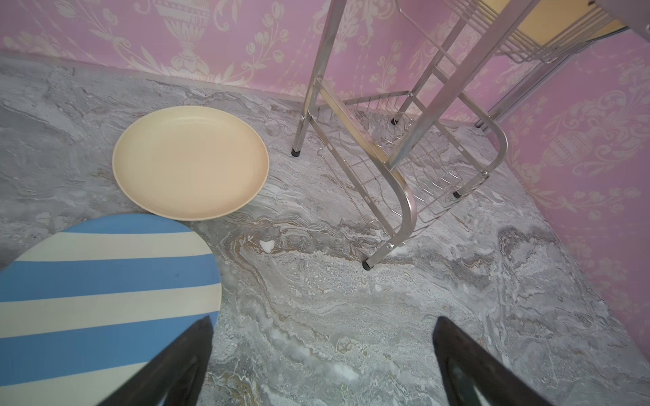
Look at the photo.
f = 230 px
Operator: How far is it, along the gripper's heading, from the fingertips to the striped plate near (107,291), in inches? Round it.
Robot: 5 inches forward.
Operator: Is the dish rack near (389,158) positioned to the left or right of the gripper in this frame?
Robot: The answer is right.
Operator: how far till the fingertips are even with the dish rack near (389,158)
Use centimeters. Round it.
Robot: 19 centimeters along the approach axis.
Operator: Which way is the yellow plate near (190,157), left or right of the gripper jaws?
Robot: Left for the yellow plate near (190,157).
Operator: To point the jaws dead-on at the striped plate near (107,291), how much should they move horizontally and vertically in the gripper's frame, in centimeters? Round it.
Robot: It's 23 centimeters left and 10 centimeters down in the gripper's frame.
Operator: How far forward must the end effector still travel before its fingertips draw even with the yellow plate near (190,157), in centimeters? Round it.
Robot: Still 29 centimeters.
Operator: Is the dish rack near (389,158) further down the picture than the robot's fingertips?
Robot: No.
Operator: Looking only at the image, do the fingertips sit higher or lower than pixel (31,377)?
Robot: In the image, the fingertips appear higher than pixel (31,377).
